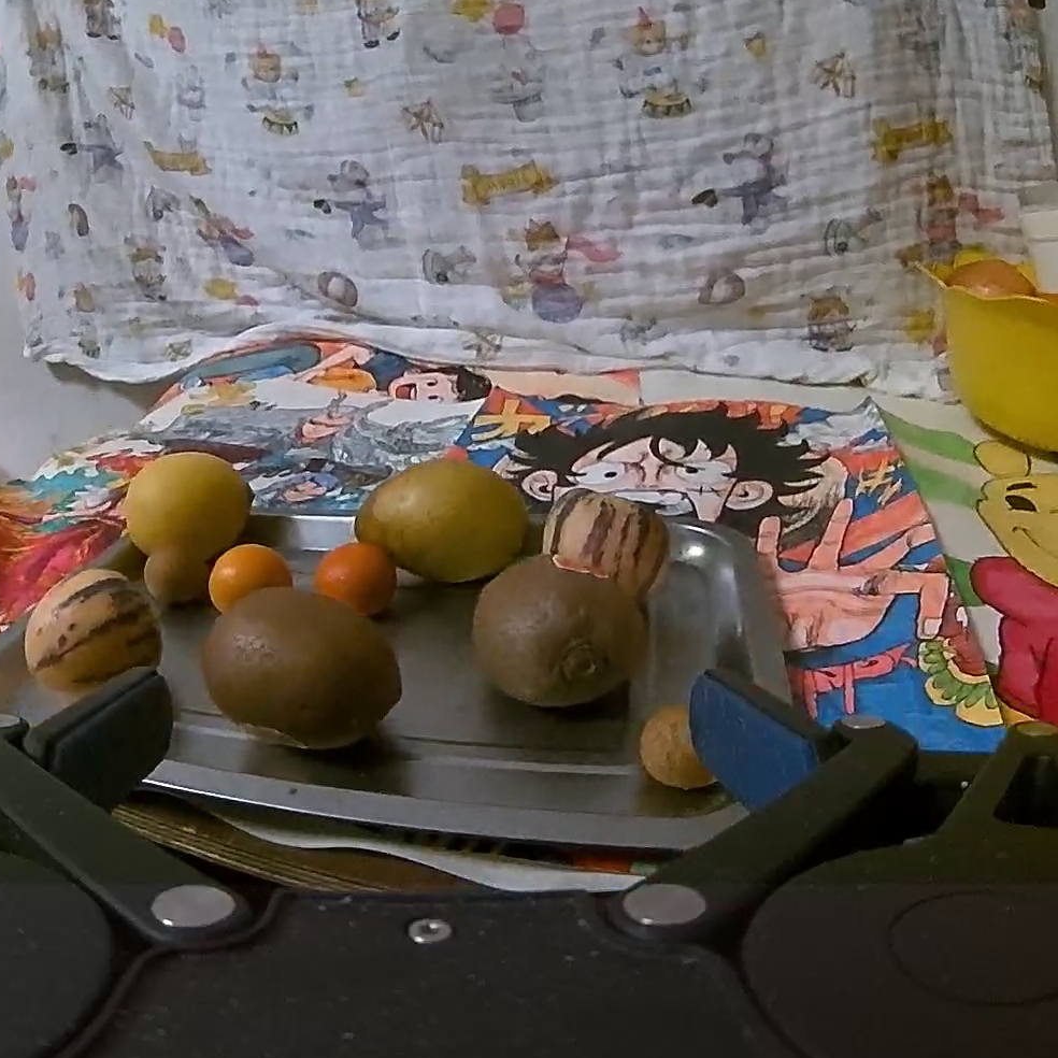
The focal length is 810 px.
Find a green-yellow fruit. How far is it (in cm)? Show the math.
Position in the image: (448, 518)
Endpoints: (413, 574), (482, 467)
Apparent size = √((482 − 413)² + (574 − 467)²) = 127 px
True size ≈ 5.4 cm
Depth = focal length × true size ÷ apparent size = 810 × 5.4 ÷ 127 = 34.4 cm
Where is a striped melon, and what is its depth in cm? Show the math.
Position in the image: (591, 533)
Endpoints: (548, 514), (666, 563)
Apparent size = √((666 − 548)² + (563 − 514)²) = 128 px
True size ≈ 5.0 cm
Depth = focal length × true size ÷ apparent size = 810 × 5.0 ÷ 128 = 31.6 cm
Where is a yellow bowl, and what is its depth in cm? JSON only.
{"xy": [1057, 383], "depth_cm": 35.5}
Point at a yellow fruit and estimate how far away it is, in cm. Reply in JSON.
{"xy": [185, 503], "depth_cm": 37.1}
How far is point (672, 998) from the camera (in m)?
0.045
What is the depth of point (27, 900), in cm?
5.1
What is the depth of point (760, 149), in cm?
50.9
